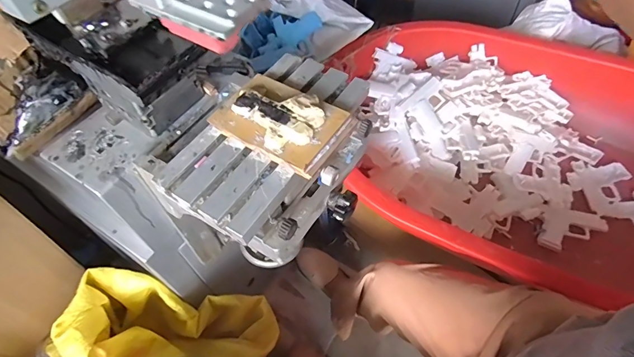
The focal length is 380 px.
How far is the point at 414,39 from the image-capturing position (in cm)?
94.6

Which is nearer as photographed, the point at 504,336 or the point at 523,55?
the point at 504,336

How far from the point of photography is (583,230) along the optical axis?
786mm

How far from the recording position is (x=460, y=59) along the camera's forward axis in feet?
3.129

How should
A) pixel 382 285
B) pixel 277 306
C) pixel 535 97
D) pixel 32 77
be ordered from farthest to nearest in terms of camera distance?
pixel 277 306
pixel 535 97
pixel 382 285
pixel 32 77

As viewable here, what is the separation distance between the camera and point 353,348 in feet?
3.830

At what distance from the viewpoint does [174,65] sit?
1.355 feet

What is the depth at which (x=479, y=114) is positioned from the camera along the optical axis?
2.827ft

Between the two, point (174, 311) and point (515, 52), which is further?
point (515, 52)

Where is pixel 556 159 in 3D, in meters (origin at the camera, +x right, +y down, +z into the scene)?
(0.560, -0.044, 0.877)

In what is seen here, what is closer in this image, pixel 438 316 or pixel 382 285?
pixel 438 316

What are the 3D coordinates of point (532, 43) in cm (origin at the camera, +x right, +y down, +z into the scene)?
(50.0, -31.2, 87.0)

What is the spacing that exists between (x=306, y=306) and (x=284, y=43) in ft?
2.340

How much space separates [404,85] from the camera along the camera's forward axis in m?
0.863

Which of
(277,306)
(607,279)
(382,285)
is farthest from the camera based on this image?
(277,306)

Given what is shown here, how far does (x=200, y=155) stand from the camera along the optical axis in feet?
1.293

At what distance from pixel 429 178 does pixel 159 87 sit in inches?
23.17

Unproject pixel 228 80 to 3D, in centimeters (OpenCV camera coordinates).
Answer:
(-12.8, -14.1, 54.1)

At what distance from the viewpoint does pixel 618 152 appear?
896mm

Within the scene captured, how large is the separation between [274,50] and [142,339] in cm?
64.9

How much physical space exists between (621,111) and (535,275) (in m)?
0.532

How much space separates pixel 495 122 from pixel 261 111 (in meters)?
0.661

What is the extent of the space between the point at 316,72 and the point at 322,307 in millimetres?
817
